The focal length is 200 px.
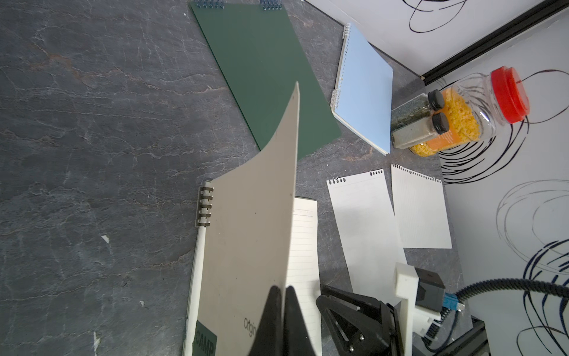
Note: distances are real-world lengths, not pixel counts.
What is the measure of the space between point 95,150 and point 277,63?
0.289 meters

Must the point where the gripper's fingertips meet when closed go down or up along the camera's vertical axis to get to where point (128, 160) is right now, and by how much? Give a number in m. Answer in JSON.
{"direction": "up", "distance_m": 0.070}

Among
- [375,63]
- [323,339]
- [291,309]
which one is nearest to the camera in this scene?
[291,309]

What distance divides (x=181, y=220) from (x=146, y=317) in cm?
9.2

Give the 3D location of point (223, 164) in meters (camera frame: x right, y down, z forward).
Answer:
(-0.080, -0.019, 0.271)

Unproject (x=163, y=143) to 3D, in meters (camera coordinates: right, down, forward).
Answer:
(-0.143, -0.040, 0.239)

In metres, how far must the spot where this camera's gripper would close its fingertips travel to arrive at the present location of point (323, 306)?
0.215

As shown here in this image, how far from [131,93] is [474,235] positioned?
85.8cm

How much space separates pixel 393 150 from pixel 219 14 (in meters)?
0.452

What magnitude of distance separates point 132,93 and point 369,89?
47.5 cm

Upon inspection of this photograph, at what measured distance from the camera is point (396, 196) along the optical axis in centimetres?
46.6

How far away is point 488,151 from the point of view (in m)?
0.577

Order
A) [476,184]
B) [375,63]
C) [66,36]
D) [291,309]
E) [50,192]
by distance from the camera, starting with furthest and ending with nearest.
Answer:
[476,184] > [375,63] > [66,36] > [50,192] > [291,309]

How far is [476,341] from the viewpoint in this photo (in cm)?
51.4

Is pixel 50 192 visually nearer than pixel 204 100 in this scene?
Yes

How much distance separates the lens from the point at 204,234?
0.234m

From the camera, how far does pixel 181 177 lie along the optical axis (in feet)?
0.792

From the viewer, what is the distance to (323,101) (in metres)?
0.397

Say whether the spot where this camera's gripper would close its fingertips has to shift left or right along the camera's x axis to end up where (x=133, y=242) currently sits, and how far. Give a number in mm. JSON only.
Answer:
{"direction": "left", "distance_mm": 155}

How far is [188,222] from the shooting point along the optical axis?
0.236 m

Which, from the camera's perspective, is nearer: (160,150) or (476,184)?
(160,150)

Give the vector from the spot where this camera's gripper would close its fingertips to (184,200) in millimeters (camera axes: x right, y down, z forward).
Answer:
(-117, -28, 143)

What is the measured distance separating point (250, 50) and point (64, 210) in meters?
0.308

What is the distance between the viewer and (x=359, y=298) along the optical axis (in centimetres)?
27.8

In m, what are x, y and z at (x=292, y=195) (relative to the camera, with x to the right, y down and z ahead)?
(0.004, 0.007, 0.090)

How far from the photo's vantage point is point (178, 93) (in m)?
0.258

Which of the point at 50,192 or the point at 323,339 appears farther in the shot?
the point at 323,339
